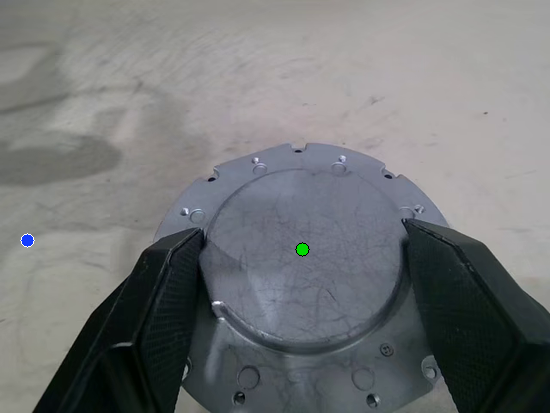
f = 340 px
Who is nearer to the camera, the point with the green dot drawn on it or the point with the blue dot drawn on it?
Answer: The point with the green dot drawn on it
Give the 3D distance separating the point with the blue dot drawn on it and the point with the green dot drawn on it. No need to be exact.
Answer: 115 mm
